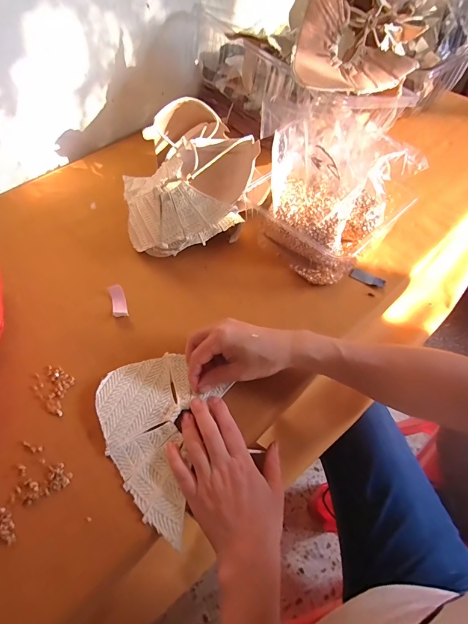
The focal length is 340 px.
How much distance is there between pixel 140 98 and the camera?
67.6cm

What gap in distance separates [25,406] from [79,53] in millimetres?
571

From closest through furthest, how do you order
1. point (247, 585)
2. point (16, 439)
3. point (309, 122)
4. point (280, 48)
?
point (247, 585) → point (16, 439) → point (280, 48) → point (309, 122)

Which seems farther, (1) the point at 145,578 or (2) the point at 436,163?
(2) the point at 436,163

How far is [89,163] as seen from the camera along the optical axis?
0.638 metres

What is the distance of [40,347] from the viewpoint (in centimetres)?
43.0

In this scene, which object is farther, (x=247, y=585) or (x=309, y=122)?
(x=309, y=122)

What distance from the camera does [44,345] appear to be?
43.2 cm

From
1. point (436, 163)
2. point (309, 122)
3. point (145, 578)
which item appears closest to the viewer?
point (145, 578)

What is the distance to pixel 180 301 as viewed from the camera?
0.469m

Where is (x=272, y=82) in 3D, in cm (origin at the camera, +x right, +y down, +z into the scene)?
(6.3, -38.2, 55.9)

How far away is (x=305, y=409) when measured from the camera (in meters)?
0.518

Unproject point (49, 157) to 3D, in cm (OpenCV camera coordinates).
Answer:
(-34.6, -29.0, 63.1)

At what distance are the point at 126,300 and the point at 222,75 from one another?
0.493 m

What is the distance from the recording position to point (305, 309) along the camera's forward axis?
0.462 meters

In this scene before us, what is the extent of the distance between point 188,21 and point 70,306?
59.4 cm

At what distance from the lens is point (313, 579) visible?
0.862 m

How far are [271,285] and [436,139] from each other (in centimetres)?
51.6

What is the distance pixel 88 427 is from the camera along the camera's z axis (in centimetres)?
37.8

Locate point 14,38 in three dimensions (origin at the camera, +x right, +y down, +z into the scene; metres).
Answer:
(-0.326, -0.406, 0.498)

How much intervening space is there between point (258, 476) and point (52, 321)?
0.327m

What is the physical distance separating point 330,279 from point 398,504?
313 millimetres

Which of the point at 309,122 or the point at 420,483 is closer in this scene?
the point at 420,483
